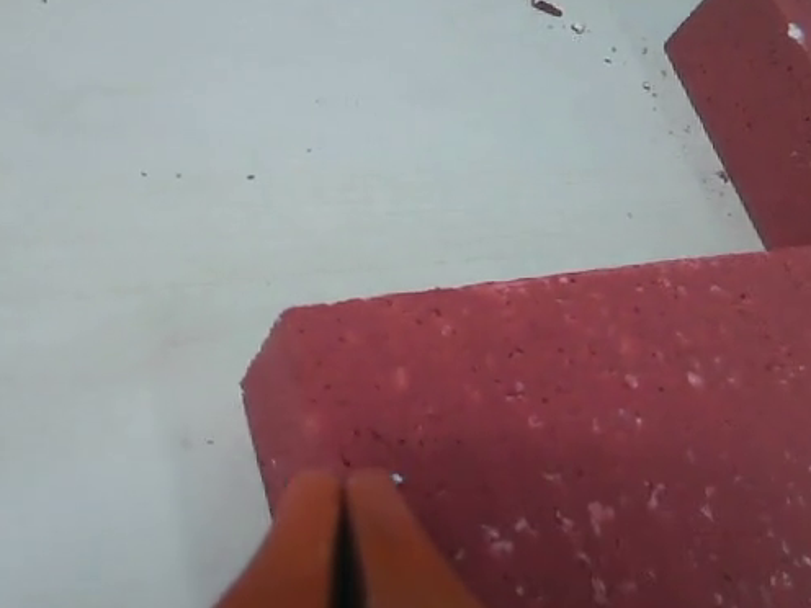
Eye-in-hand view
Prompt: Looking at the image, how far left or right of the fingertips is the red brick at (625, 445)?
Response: 0.061 metres to the right

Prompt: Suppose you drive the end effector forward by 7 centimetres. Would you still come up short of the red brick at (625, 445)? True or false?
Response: false

